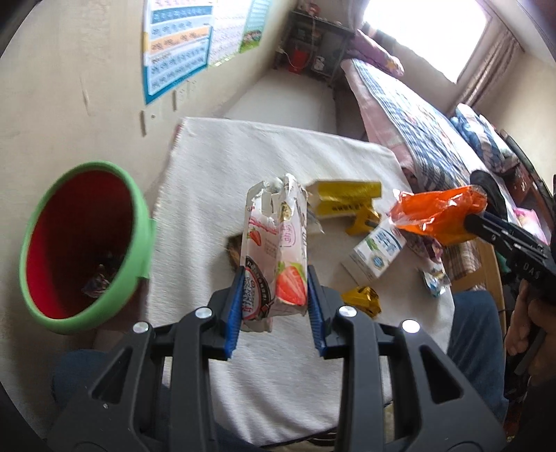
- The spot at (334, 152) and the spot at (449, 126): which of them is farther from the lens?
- the spot at (449, 126)
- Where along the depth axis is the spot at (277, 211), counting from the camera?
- 124 millimeters
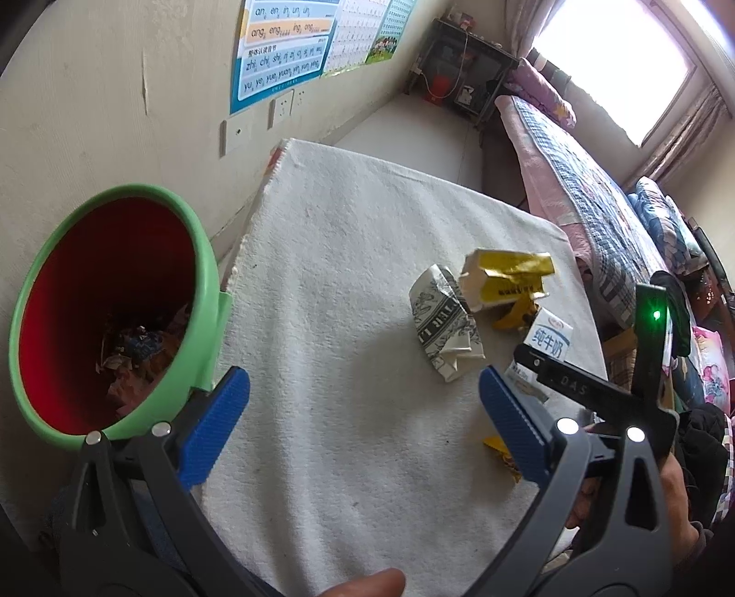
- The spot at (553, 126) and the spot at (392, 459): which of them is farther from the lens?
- the spot at (553, 126)
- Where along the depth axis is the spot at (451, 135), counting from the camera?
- 1647 millimeters
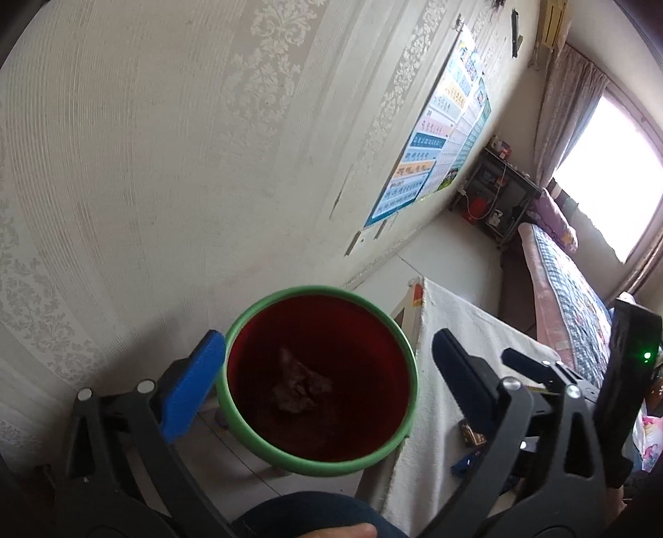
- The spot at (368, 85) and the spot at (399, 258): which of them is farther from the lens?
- the spot at (399, 258)
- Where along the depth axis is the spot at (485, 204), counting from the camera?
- 2128 millimeters
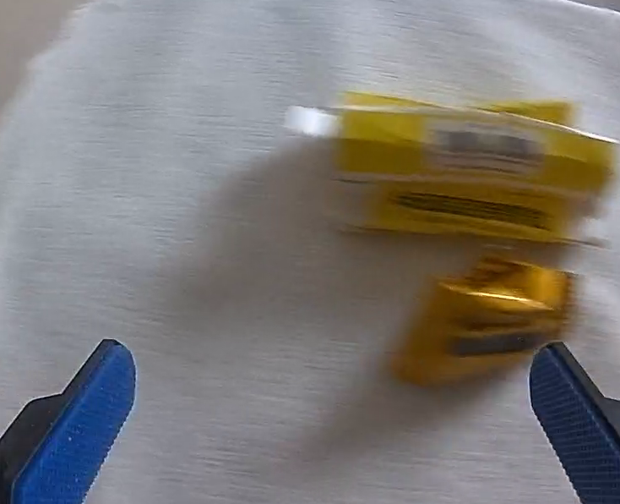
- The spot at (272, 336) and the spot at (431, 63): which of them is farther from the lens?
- the spot at (431, 63)
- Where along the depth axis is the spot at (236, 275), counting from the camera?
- 220 millimeters
